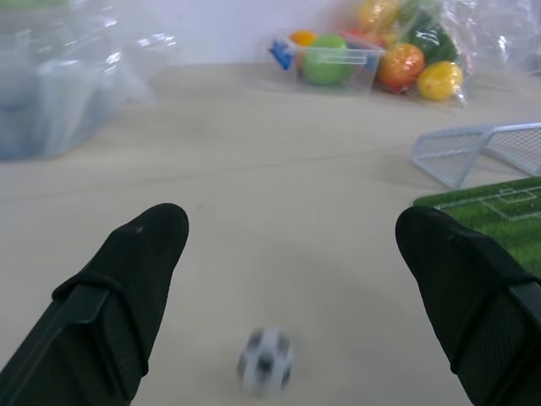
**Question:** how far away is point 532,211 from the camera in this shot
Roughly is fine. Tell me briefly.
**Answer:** Looks like 10 inches.

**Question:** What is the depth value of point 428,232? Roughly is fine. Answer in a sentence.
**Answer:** It's roughly 3 inches from the lens.

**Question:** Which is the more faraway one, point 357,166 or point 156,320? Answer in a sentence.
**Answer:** Point 357,166 is further.

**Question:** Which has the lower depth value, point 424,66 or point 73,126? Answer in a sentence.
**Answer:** I'd say point 73,126.

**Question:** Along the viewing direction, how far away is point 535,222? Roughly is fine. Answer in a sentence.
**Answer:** That's 9 inches.

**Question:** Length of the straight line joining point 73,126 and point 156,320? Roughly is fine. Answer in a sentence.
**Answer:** My estimate is 10 inches.

